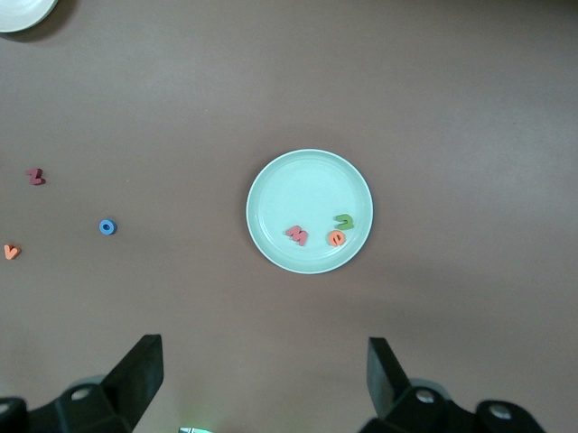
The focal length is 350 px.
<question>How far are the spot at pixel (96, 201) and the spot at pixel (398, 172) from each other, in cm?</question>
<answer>Roughly 50.1 cm.</answer>
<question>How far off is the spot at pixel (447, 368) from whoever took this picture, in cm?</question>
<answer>Roughly 61.6 cm from the viewpoint.</answer>
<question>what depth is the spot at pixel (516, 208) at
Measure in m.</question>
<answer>Approximately 0.560 m.</answer>
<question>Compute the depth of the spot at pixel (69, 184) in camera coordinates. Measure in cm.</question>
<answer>That's 57.8 cm.</answer>
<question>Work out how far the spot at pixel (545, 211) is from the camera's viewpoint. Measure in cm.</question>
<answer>Approximately 55.9 cm.</answer>
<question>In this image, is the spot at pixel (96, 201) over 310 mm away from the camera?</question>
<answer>yes</answer>
